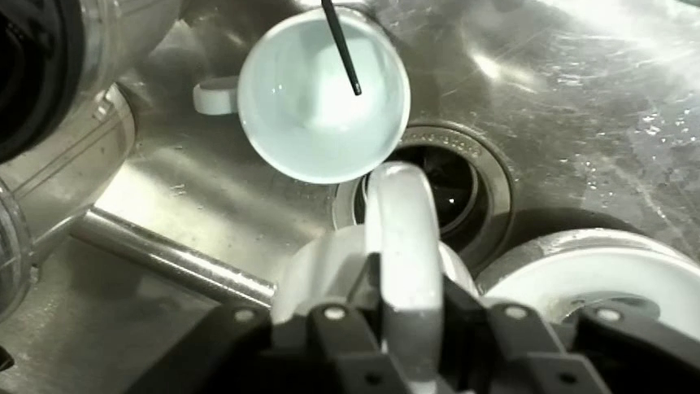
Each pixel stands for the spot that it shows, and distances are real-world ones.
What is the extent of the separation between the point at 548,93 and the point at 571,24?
0.128 feet

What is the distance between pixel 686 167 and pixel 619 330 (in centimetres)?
29.3

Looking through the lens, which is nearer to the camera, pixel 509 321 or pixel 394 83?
pixel 509 321

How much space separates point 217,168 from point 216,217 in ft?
0.121

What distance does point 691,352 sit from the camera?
0.381 feet

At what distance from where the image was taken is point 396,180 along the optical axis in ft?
0.536

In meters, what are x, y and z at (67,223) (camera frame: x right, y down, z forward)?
(-0.142, 0.013, 0.288)

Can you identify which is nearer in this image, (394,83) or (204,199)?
(394,83)

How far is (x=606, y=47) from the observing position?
1.153 feet

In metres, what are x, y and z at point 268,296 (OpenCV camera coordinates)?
(-0.060, 0.073, 0.428)

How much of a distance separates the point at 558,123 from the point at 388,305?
10.60 inches

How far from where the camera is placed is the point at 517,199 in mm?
396

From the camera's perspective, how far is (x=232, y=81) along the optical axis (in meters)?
0.325

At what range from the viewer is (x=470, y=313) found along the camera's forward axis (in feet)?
0.448

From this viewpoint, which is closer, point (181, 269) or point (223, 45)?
point (223, 45)

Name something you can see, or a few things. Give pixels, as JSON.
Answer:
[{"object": "drain ring", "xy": [494, 192]}]

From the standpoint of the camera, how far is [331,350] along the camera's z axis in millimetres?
107

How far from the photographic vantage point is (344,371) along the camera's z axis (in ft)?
0.310
